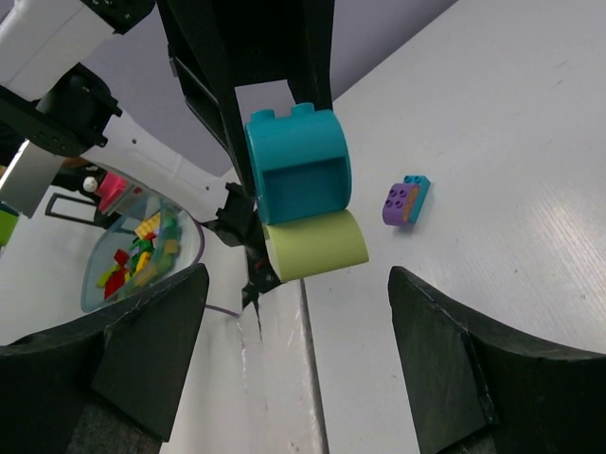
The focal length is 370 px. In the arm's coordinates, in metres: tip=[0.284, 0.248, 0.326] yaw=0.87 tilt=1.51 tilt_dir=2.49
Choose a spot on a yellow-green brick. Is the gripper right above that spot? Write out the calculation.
Yellow-green brick: at (317, 244)
Spot straight below the gripper: (511, 394)
Gap right in the image ~ 0.022 m (measured parallel to the ground, though from here the point appears left of the landing spot)
Gap up in the image ~ -0.003 m
Image right, in the arm's axes = (cos(yaw), sin(yaw)) = (cos(0.87), sin(0.87)) = (0.645, 0.764)
Image up, in the arm's axes = (-sin(yaw), cos(yaw)) = (-0.764, 0.645)
Move = gap right * image right + gap up * image up = 0.022 * (0.645, 0.764) + (-0.003) * (-0.764, 0.645) = (0.016, 0.015) m
Goal = tip + move = (0.284, 0.248) + (0.016, 0.015) = (0.300, 0.263) m
Length of the move = sqrt(0.016**2 + 0.015**2) = 0.022 m
Lined up (within 0.02 m)? 0.022 >= 0.02, so no
